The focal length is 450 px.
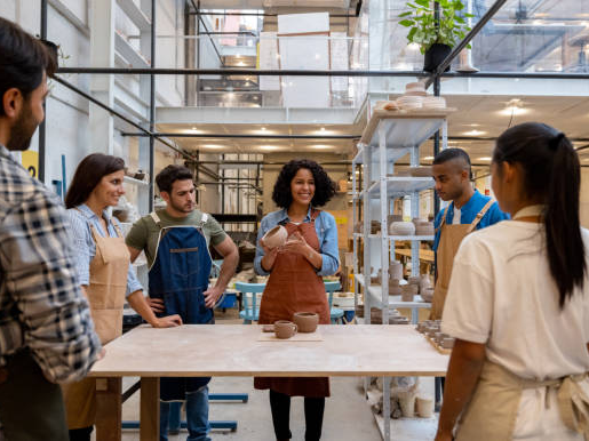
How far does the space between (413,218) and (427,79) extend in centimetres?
102

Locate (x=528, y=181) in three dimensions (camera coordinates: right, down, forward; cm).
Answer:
(54, -9, 103)

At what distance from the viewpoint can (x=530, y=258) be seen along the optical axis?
39.2 inches

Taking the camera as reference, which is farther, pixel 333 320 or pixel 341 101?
pixel 341 101

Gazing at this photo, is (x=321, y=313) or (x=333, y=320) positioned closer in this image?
(x=321, y=313)

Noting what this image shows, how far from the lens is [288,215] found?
8.48 ft

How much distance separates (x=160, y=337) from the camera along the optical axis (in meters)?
2.05

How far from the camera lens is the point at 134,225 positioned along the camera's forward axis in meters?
2.57

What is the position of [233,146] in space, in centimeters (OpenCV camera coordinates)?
(-137, -167, 1013)

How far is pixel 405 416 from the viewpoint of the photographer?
3.27 meters

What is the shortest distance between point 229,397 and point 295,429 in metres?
0.73

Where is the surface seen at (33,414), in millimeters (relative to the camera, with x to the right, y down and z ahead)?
(-512, 381, 886)

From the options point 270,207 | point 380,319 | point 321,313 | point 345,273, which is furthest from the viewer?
point 270,207

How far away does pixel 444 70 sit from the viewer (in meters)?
3.08

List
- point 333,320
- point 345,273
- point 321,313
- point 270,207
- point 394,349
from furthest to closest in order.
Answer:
point 270,207, point 345,273, point 333,320, point 321,313, point 394,349

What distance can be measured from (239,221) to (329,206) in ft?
7.87

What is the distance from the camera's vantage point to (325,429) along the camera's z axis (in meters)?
3.17

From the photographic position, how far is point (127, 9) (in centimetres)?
696

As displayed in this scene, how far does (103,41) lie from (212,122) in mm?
2720

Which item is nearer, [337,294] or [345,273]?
[337,294]

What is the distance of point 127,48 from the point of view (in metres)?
6.73

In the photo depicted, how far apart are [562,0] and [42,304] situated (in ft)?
27.1

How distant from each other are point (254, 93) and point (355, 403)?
22.1ft
